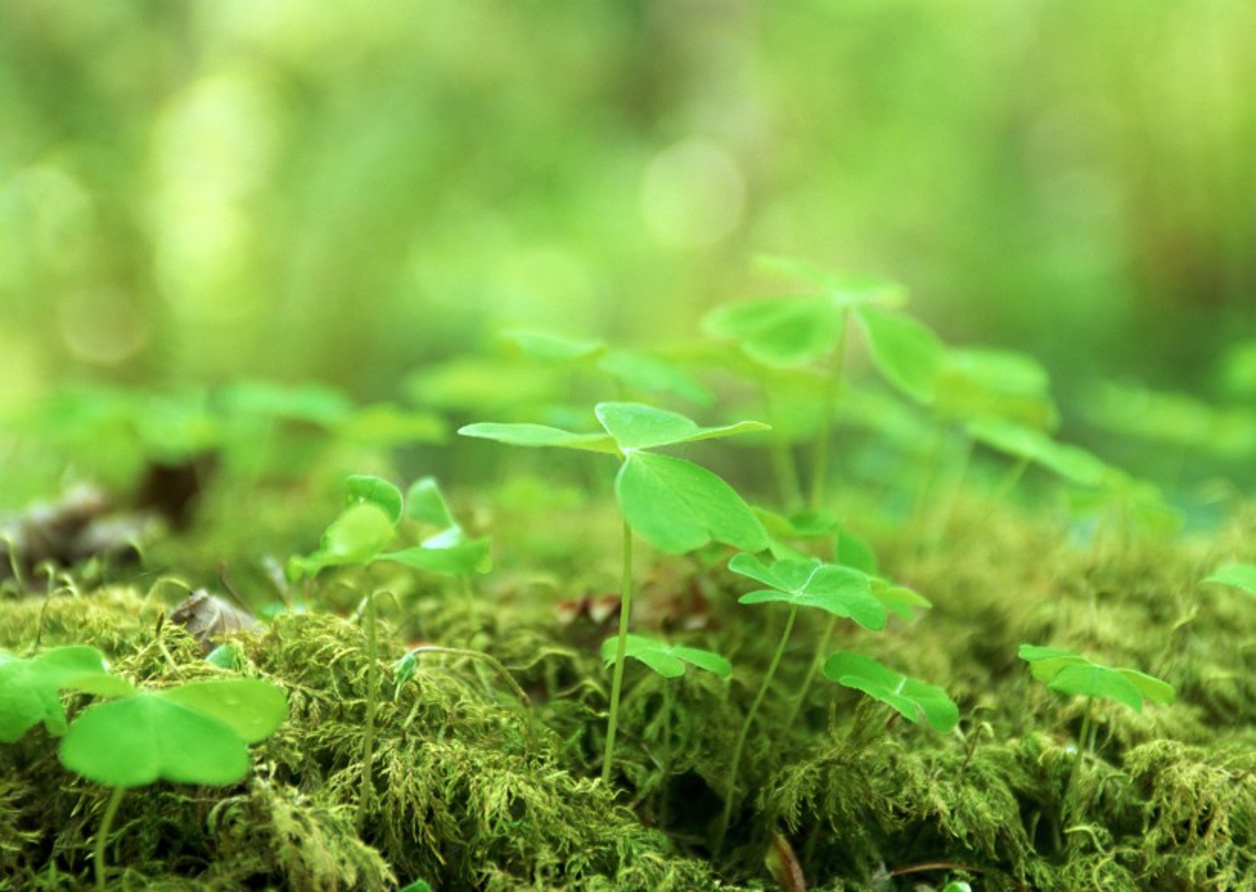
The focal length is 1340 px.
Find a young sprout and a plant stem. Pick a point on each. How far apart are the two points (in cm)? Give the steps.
Young sprout: at (648, 495), depth ≈ 17.6 cm
Plant stem: at (621, 647), depth ≈ 18.8 cm
Gap across the image ≈ 2.2 cm
Depth gap = 18.8 - 17.6 = 1.2 cm
Distance = √(gap across the image² + depth gap²) = √(2.2² + 1.2²) = 2.5 cm
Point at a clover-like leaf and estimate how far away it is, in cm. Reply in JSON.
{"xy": [173, 734], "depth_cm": 16.2}
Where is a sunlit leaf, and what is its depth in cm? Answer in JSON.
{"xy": [659, 426], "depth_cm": 19.0}
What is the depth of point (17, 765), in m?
0.190
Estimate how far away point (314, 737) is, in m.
0.188
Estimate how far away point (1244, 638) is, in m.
0.243
